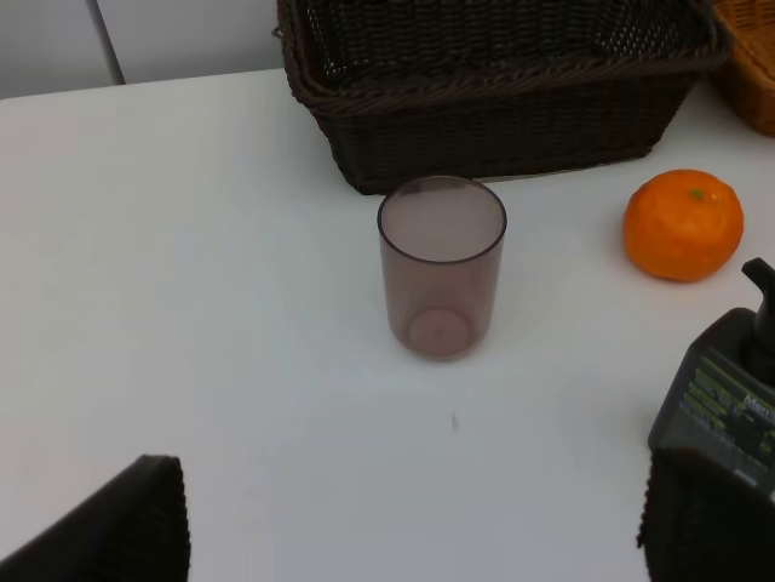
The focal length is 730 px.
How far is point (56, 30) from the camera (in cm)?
66.1
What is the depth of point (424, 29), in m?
0.633
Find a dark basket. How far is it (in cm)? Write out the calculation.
Pixel: (509, 126)
Edges: (294, 97), (684, 97)
Span in the image = 684 − 294 = 390 px
Physical span ≈ 26.9 cm
Distance from the camera = focal length × physical span / span in the image = 730 × 26.9 / 390 = 50.4 cm
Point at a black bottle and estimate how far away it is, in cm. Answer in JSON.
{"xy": [719, 400], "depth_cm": 34.2}
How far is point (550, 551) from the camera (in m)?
0.379
